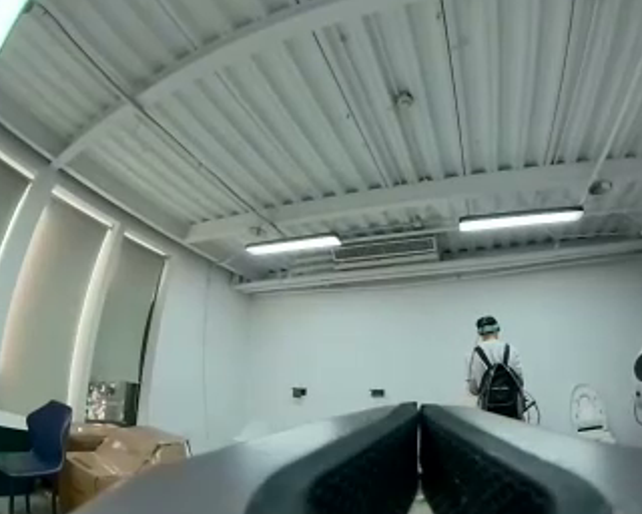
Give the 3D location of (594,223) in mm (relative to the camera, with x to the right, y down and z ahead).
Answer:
(3299, -421, 2687)

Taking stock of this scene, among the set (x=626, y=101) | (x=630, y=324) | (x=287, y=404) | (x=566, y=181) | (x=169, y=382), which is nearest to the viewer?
(x=626, y=101)

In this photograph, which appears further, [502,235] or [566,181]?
[502,235]

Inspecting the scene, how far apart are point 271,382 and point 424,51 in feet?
15.052

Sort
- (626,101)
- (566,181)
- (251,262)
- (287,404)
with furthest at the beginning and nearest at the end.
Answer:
(251,262)
(287,404)
(566,181)
(626,101)

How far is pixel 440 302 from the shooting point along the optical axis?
12.261ft

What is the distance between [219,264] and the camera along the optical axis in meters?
4.607

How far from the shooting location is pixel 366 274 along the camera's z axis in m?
3.953

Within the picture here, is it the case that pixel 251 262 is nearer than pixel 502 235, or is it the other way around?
pixel 502 235

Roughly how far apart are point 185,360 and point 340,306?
2.270m

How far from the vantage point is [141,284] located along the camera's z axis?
3.801 m

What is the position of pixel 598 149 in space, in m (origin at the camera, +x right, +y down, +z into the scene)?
(2.313, -0.968, 1.781)

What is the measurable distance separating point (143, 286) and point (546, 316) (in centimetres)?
506.6

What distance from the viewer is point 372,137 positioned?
2267 mm

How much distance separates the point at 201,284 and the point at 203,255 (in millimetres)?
412

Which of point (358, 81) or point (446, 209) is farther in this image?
point (446, 209)

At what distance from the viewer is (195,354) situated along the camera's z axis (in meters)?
4.240

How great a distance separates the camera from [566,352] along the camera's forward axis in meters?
2.714

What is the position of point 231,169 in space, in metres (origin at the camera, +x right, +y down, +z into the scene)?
(-0.859, -0.807, 2.887)

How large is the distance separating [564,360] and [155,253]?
534.7cm

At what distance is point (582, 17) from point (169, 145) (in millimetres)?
3230

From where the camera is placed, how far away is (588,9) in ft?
3.048

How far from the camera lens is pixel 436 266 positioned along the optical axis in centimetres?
349.3
